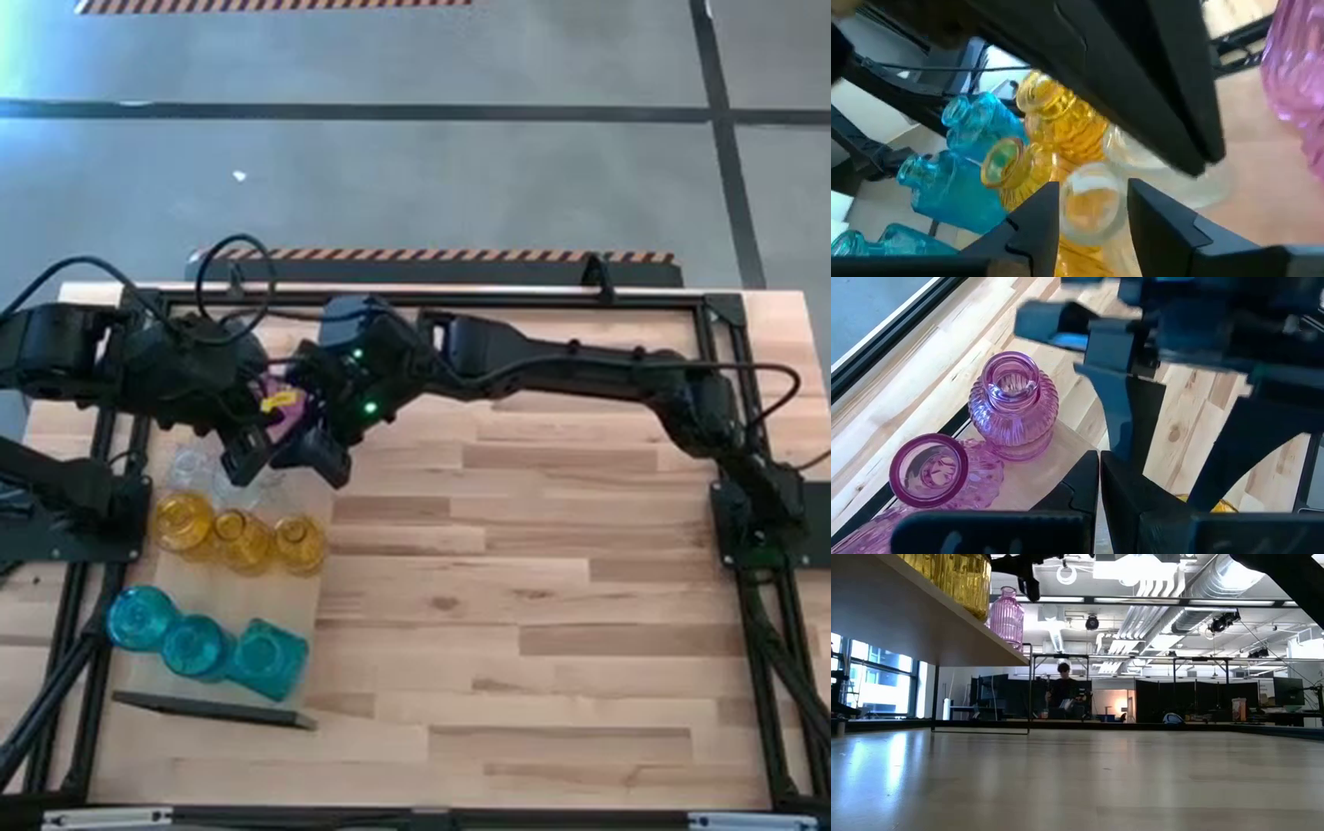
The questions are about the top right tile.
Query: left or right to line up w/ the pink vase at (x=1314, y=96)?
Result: right
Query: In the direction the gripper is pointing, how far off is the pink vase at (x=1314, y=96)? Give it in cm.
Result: 7.4 cm
